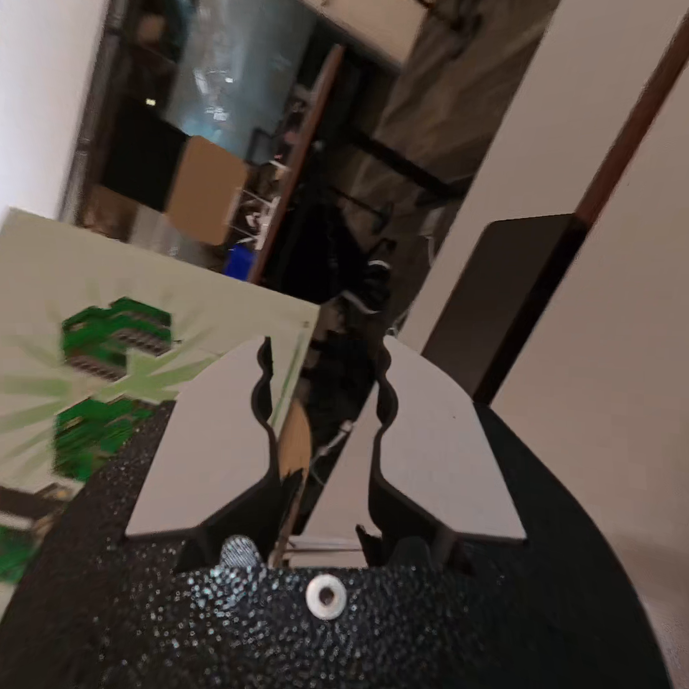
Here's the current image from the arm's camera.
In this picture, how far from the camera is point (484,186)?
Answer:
About 39.1 centimetres.
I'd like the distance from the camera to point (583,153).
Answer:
Point (583,153) sits about 28.9 centimetres away.
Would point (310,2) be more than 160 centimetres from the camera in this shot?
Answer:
yes
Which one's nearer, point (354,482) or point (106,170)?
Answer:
It looks like point (354,482) is nearer.
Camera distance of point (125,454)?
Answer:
Its depth is about 7.2 centimetres.
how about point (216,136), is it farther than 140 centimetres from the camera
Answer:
yes
